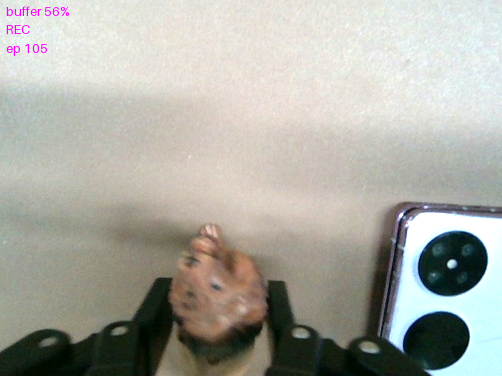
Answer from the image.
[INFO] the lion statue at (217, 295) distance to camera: 5 inches
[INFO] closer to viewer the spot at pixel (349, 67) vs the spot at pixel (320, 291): the spot at pixel (349, 67)
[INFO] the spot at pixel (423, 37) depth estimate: 6 inches
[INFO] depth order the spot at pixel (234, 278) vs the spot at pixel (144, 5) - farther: the spot at pixel (144, 5)
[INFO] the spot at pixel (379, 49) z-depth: 6 inches
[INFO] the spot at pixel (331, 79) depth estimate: 7 inches
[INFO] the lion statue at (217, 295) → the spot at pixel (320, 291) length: 3 inches
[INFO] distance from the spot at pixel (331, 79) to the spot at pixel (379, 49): 1 inch
